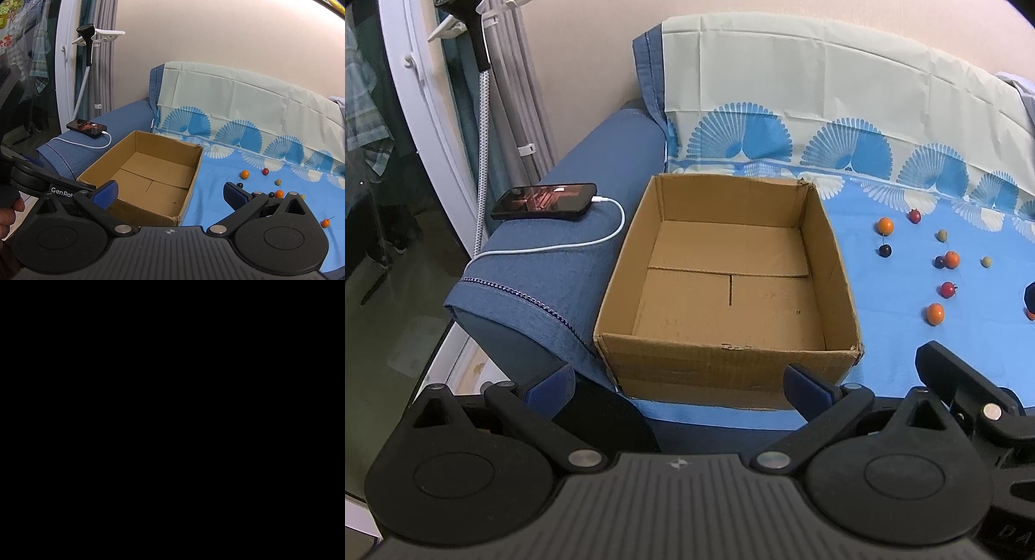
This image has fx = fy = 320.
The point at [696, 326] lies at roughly 441 millimetres from the camera.
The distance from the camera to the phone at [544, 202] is 416 millimetres.
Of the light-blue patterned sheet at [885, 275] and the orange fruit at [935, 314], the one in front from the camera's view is the orange fruit.
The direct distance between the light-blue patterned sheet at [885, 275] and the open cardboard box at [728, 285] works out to 306 millimetres.
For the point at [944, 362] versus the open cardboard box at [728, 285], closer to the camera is the point at [944, 362].
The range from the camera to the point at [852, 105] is 622 millimetres.
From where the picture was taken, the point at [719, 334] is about 430 millimetres away.
